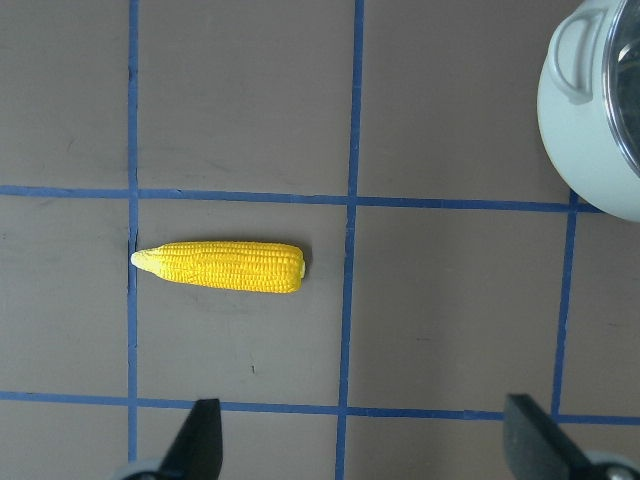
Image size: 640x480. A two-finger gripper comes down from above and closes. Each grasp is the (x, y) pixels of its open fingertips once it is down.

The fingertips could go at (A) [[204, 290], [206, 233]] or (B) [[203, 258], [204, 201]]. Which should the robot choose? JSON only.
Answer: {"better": "A", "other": "finger_hits_object"}

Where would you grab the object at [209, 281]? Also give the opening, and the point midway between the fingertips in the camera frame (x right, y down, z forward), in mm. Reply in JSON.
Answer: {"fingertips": [[219, 231], [219, 295]], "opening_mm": 69, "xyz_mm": [-112, 26, 495]}

